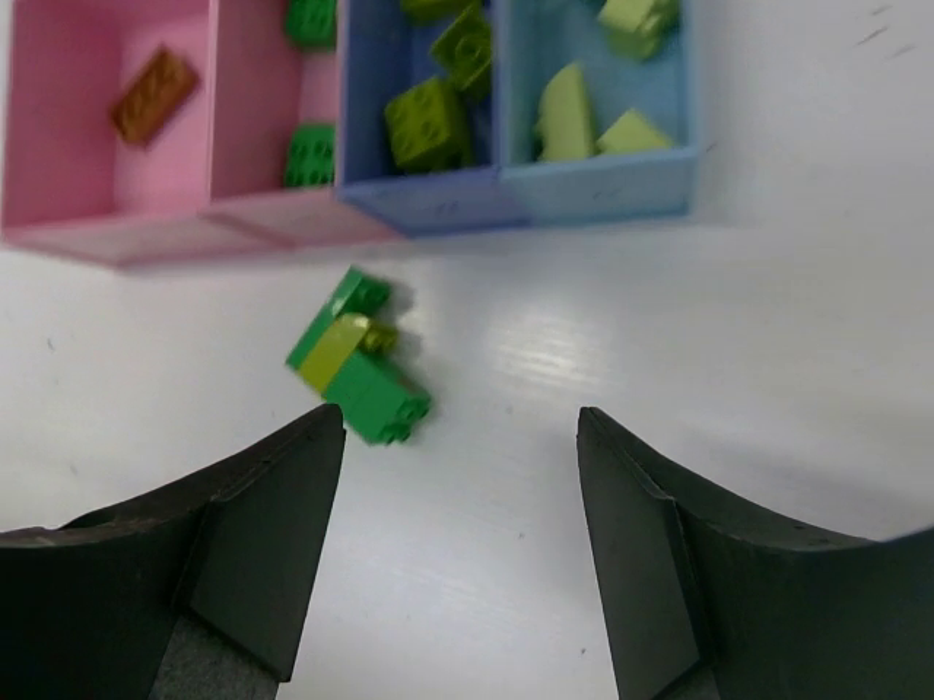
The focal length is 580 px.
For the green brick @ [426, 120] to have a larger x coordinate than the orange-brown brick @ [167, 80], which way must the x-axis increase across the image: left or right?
right
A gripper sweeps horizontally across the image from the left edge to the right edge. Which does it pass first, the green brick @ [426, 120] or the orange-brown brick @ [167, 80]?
the orange-brown brick
